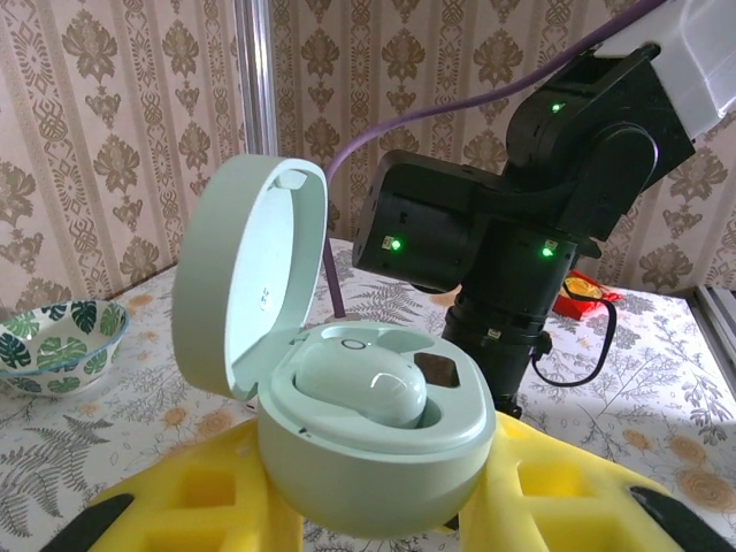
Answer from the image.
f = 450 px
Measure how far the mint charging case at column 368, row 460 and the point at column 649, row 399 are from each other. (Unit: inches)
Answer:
18.0in
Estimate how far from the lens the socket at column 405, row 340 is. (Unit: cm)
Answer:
10.1cm
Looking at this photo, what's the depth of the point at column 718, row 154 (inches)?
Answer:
22.7in
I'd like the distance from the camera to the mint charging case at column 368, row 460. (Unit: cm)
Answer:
6.5cm
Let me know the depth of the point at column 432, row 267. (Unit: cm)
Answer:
24.2cm
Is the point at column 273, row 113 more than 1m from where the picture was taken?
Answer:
no
